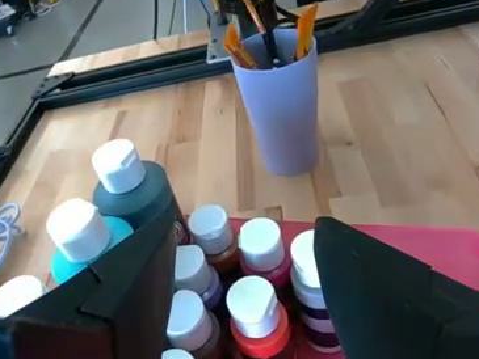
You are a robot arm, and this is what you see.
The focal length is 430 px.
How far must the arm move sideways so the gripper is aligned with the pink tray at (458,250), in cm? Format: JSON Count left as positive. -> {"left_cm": -15}
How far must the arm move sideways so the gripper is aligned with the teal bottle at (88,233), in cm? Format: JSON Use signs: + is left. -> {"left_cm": 7}
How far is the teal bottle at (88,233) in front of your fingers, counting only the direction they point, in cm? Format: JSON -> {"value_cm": 9}
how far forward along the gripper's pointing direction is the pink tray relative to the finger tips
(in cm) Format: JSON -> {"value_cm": 14}
